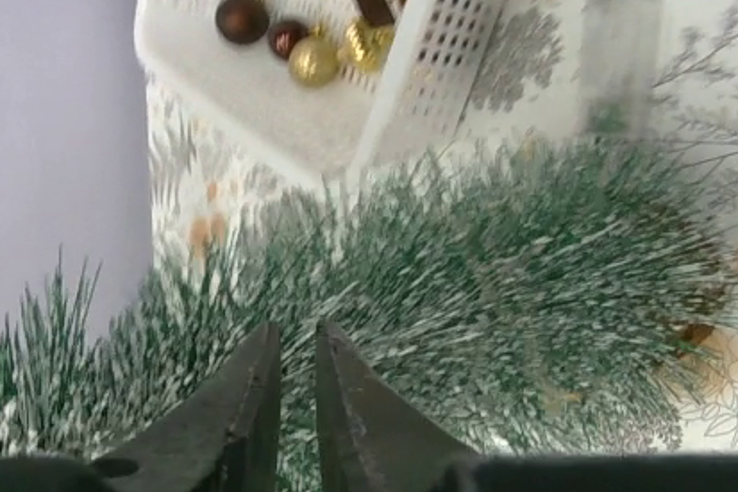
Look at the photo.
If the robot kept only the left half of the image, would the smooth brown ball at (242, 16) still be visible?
yes

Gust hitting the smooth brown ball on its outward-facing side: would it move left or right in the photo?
right

